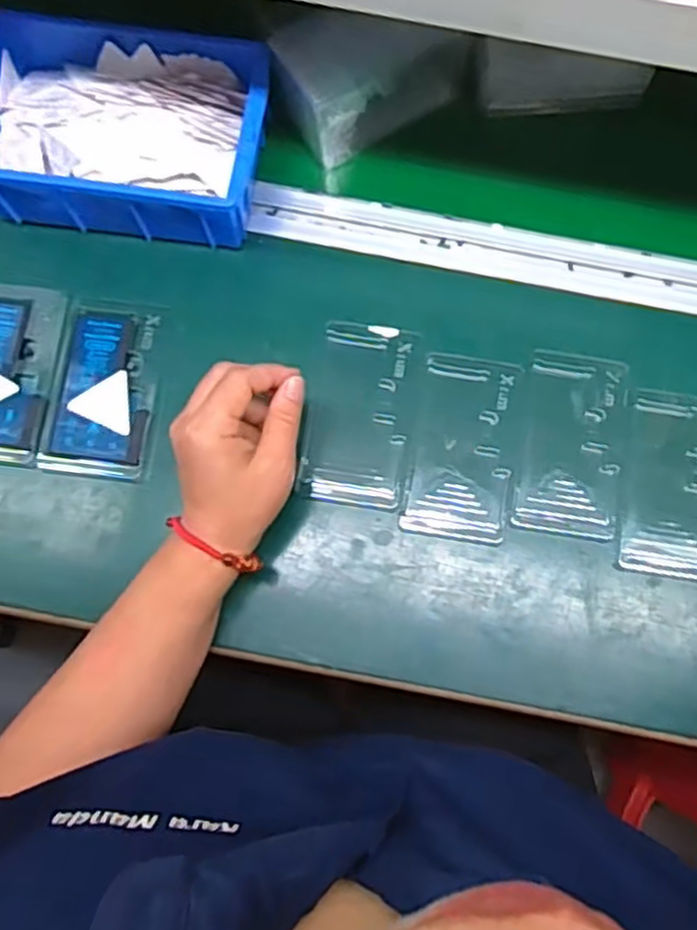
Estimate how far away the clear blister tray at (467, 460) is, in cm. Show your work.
Opposite edges: (478, 359), (449, 539)
Physical span ≈ 12.5 cm
Apparent span = √((478 - 449)² + (539 - 359)²) = 182 px
Focal length ≈ 730 px
Distance = focal length · physical span / apparent span = 730 · 12.5 / 182 = 50.1 cm
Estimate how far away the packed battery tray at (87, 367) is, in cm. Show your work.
Opposite edges: (114, 306), (88, 475)
Physical span ≈ 11.9 cm
Apparent span = √((114 - 88)² + (475 - 306)²) = 171 px
Distance = focal length · physical span / apparent span = 730 · 11.9 / 171 = 50.8 cm
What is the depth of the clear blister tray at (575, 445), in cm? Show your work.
Opposite edges: (582, 356), (562, 536)
Physical span ≈ 12.6 cm
Apparent span = √((582 - 562)² + (536 - 356)²) = 181 px
Distance = focal length · physical span / apparent span = 730 · 12.6 / 181 = 50.8 cm
